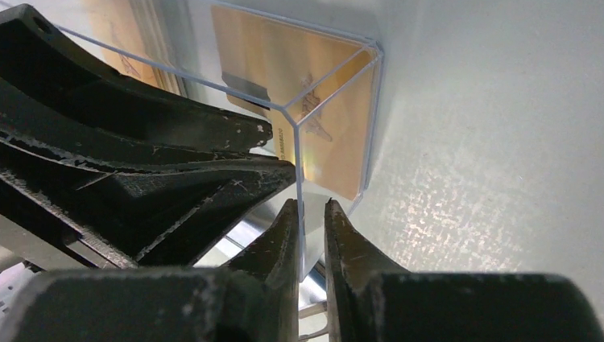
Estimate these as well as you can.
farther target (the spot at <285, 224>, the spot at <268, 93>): the spot at <268, 93>
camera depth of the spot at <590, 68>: 10 centimetres
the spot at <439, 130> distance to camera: 14 centimetres
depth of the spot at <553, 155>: 12 centimetres
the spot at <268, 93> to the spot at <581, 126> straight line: 13 centimetres
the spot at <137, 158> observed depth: 12 centimetres
